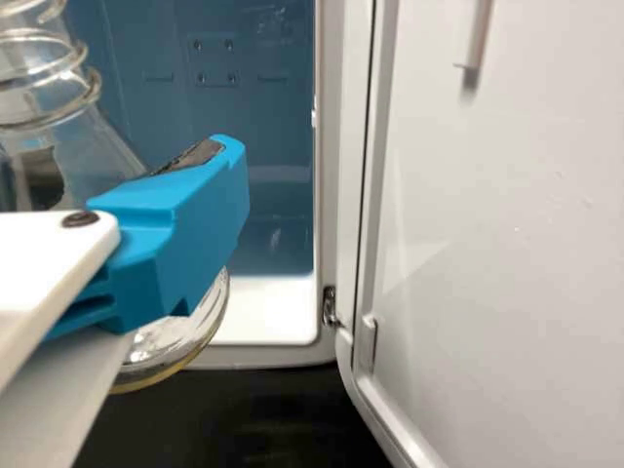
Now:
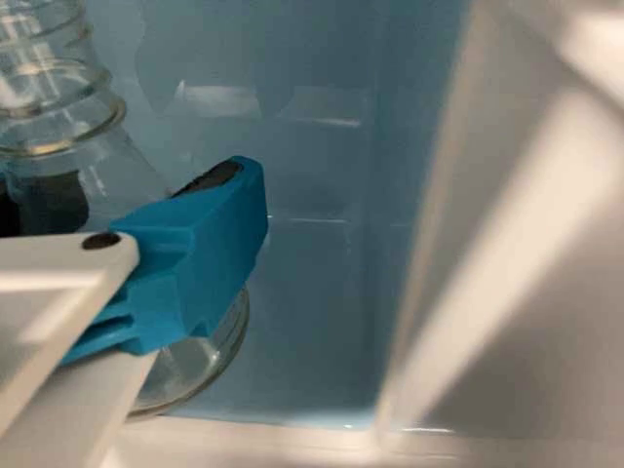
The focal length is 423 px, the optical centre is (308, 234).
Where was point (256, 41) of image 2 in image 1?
[264, 138]
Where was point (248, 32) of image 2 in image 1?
[260, 135]
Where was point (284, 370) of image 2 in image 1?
[283, 269]
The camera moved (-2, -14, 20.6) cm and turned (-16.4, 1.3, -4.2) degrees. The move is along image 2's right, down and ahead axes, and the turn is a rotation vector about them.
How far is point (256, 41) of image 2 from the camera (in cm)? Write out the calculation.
In image 1: (264, 138)
Lens distortion: small
Without the rotation = (264, 138) rotated by (16.4, -1.3, 4.2) degrees = (261, -7)
Disparity in y = -7 − 41 = -48 px
Pixels from centre = -7 − 234 = -241 px
Depth = (focal length × move down − pixels from centre × move ahead) / disparity = (423 × (-14) − (-241) × 20.6) / (-48) = (-5922 − (-4964.6)) / (-48) = -957.4 / (-48) = 19.9 cm
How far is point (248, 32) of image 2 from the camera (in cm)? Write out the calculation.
In image 1: (260, 135)
Lens distortion: small
Without the rotation = (260, 135) rotated by (16.4, -1.3, 4.2) degrees = (257, -11)
Disparity in y = -11 − 32 = -43 px
Pixels from centre = -11 − 234 = -245 px
Depth = (focal length × move down − pixels from centre × move ahead) / disparity = (423 × (-14) − (-245) × 20.6) / (-43) = (-5922 − (-5047)) / (-43) = -875 / (-43) = 20.3 cm
